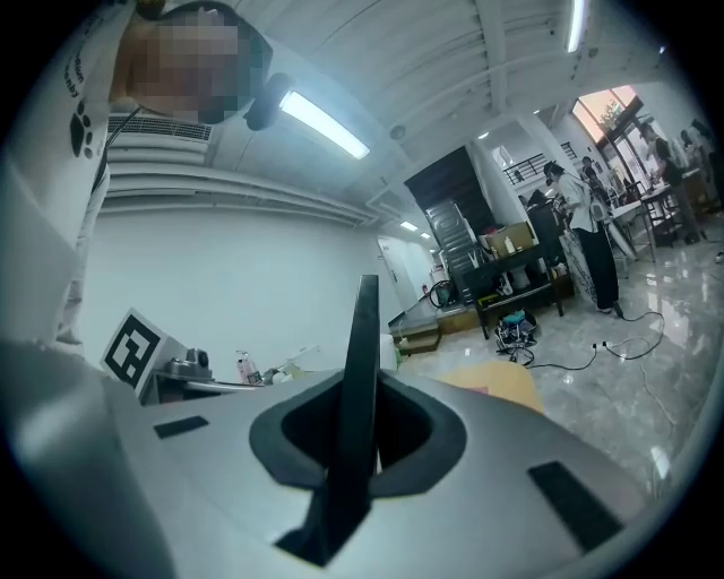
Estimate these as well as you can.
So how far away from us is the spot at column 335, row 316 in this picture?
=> The depth is 230.8 cm.
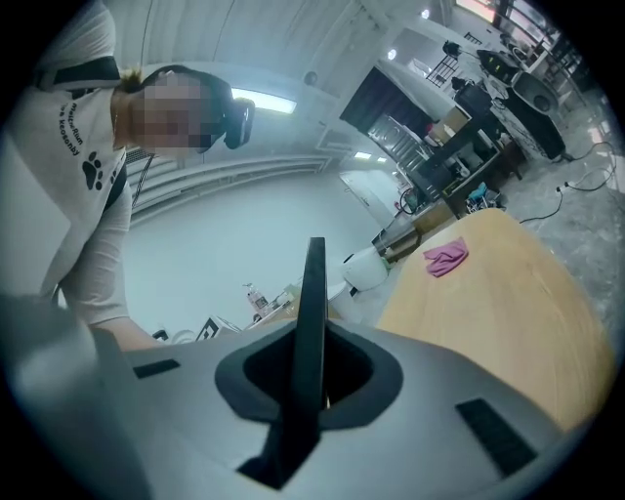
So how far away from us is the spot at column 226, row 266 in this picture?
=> The depth is 157.2 cm.
